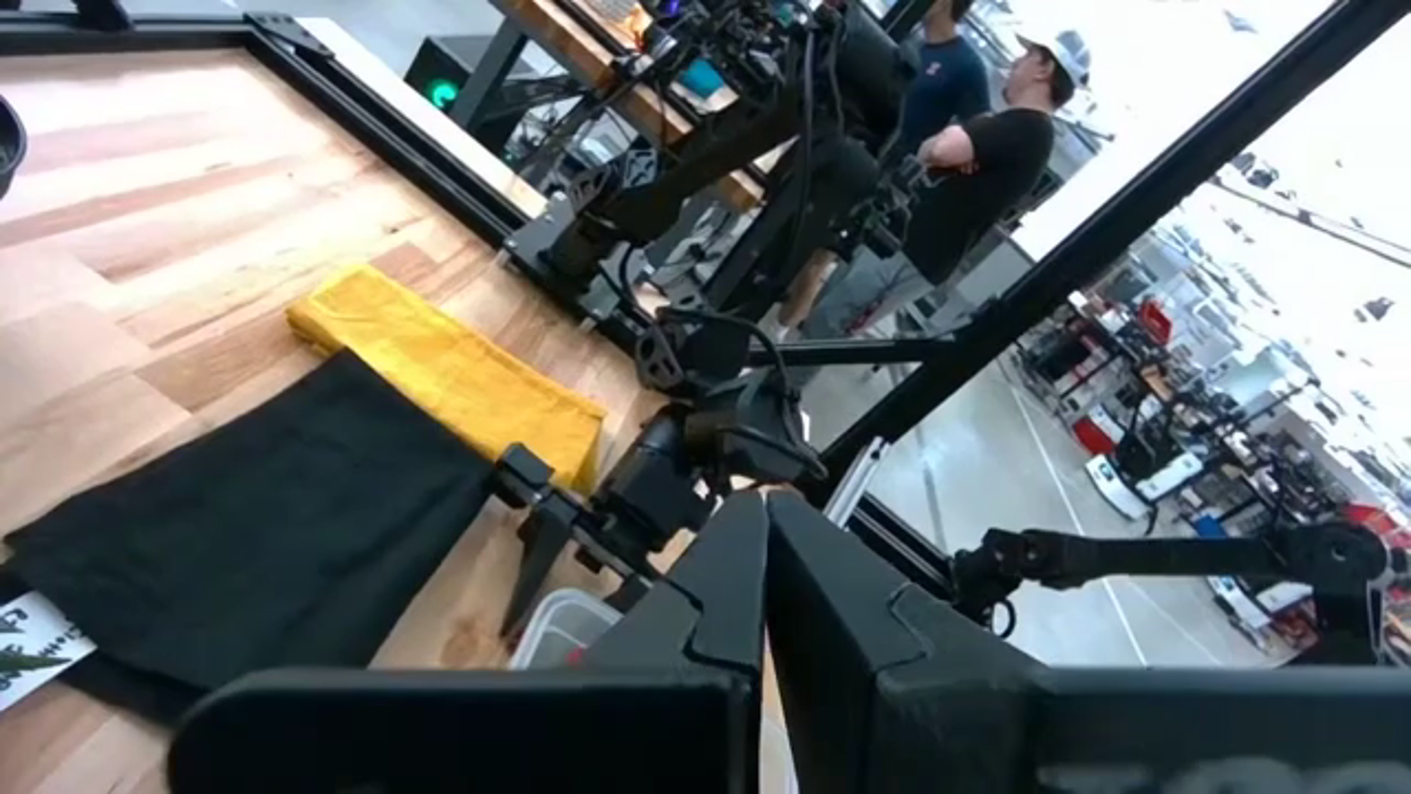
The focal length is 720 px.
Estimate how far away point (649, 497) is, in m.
0.47
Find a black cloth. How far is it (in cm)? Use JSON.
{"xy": [237, 563], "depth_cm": 35.6}
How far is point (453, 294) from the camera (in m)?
0.64
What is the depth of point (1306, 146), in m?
3.99
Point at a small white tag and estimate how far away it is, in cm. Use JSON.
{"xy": [40, 636], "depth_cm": 28.9}
